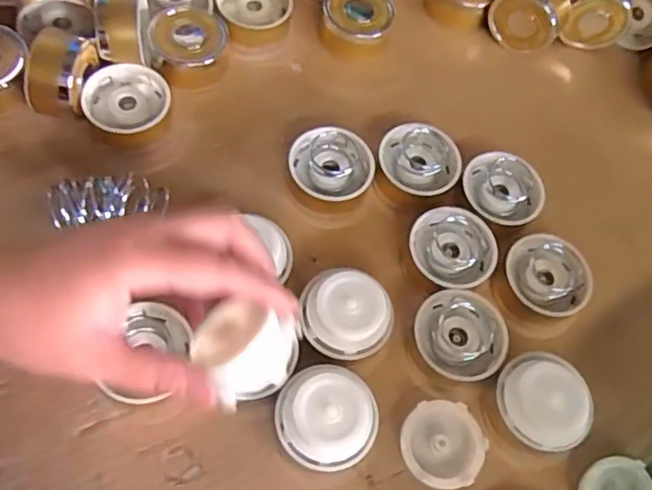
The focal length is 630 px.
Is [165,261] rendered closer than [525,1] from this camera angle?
Yes

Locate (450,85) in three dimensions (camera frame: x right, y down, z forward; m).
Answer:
(0.118, -0.151, 0.598)

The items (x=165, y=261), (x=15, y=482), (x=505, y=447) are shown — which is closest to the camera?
(x=165, y=261)

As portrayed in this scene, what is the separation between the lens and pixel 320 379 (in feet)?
1.337

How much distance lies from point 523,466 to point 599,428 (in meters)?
0.067

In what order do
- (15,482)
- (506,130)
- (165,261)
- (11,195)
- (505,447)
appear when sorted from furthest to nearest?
(506,130), (11,195), (505,447), (15,482), (165,261)

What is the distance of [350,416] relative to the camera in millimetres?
400

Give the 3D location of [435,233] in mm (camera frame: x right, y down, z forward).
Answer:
(85, -9, 492)

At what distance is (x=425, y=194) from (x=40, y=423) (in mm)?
321

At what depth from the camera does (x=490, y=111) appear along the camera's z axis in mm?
585

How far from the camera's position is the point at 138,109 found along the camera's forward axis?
517 mm

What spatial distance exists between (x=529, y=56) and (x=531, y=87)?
3.4 centimetres

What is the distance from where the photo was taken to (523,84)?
1.972 feet

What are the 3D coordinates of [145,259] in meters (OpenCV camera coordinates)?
(-0.085, 0.007, 0.296)

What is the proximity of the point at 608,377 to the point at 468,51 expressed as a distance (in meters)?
0.329

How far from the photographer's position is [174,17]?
558 millimetres

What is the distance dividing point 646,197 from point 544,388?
24.1cm

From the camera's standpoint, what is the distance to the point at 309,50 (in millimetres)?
594

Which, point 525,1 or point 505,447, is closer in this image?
point 505,447

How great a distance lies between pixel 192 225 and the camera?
31.5 centimetres

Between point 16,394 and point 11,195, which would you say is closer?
point 16,394

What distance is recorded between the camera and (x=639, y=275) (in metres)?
0.529

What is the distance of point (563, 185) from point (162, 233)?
384 millimetres
